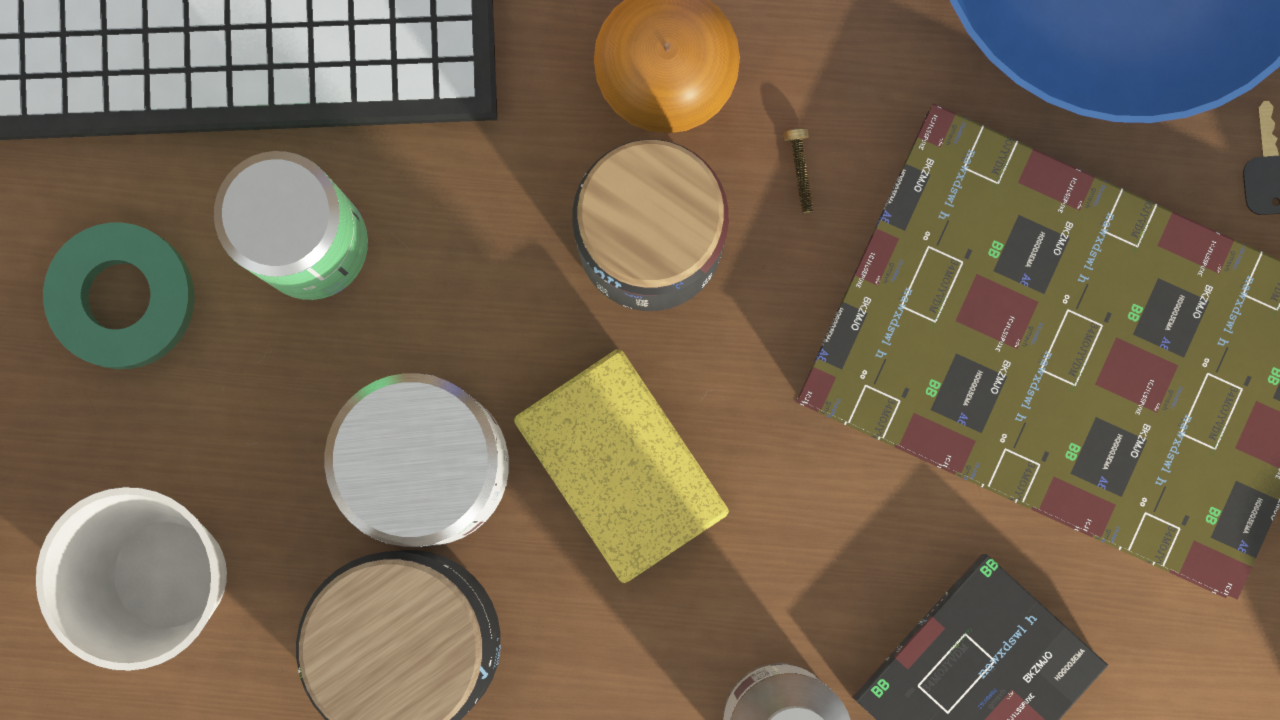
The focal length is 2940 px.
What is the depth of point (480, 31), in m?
1.36
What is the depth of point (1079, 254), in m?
1.34
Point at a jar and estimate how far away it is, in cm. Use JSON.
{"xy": [398, 639], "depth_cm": 124.3}
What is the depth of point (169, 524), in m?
1.35
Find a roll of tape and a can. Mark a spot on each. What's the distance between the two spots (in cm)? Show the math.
Roll of tape: pixel (79, 277), depth ≈ 134.6 cm
Can: pixel (290, 225), depth ≈ 123.2 cm
Difference in the image plane ≈ 11.2 cm
Depth difference = 134.6 − 123.2 = 11.4 cm
Distance = √(difference in the image plane² + depth difference²) = √(11.2² + 11.4²) = 16.0 cm
